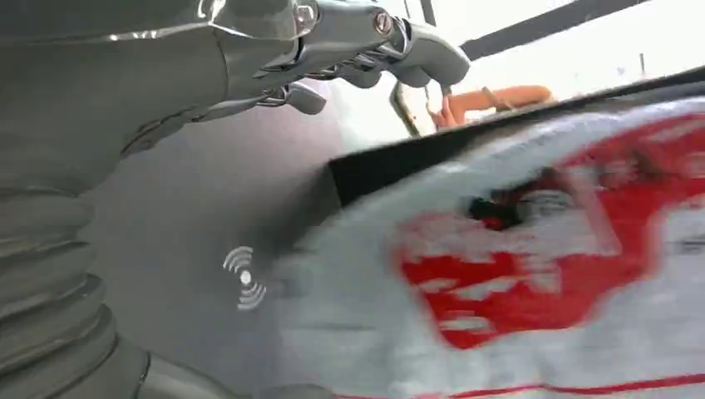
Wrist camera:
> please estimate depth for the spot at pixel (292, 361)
347 millimeters
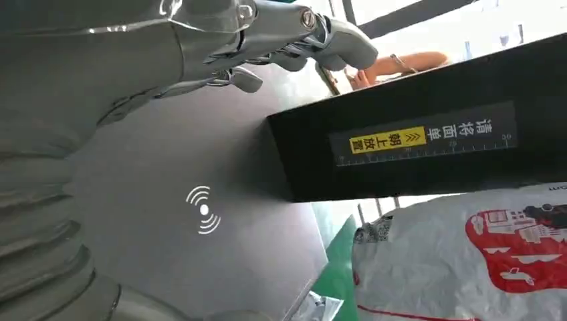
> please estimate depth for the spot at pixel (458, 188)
344 millimeters
